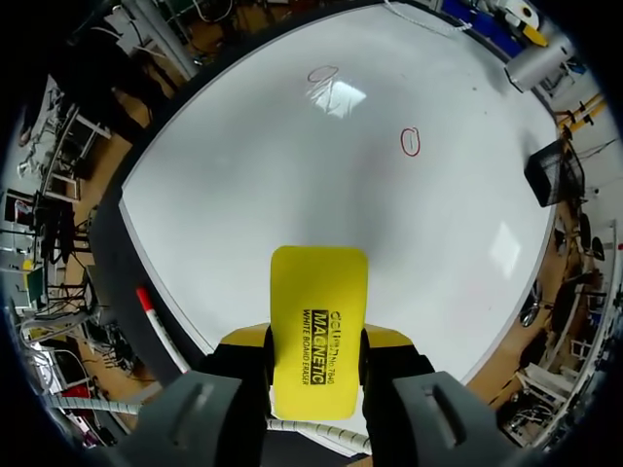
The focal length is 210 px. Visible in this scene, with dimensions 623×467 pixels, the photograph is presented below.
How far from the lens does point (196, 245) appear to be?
207 millimetres

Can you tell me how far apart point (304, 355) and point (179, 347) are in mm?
232

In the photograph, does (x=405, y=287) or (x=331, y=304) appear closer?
(x=331, y=304)

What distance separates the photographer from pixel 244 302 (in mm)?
196

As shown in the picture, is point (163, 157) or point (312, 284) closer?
point (312, 284)

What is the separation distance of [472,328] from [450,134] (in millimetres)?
238

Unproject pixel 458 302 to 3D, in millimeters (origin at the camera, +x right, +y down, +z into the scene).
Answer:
(156, 70, 177)

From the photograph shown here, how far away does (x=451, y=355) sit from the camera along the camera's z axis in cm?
17.1

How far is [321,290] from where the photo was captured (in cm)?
9.0

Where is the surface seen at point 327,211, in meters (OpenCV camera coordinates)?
(0.011, -0.026, 0.198)

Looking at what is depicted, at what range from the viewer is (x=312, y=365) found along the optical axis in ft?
0.276

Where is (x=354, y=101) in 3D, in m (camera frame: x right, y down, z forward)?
(0.047, -0.167, 0.208)

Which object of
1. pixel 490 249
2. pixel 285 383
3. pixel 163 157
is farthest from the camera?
pixel 163 157

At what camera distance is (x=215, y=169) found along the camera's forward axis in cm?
21.4

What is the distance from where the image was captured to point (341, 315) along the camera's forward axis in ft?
0.289

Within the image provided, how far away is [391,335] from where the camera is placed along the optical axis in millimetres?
83

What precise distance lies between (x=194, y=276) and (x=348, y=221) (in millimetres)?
182

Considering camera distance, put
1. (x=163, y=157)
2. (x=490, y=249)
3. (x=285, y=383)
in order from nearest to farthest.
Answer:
(x=285, y=383), (x=490, y=249), (x=163, y=157)

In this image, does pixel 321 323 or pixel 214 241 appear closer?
pixel 321 323

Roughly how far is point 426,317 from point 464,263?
0.238ft

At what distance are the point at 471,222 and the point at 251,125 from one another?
28.4 centimetres

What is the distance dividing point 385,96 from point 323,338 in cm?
27.0

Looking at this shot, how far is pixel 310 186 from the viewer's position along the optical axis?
20.1 cm
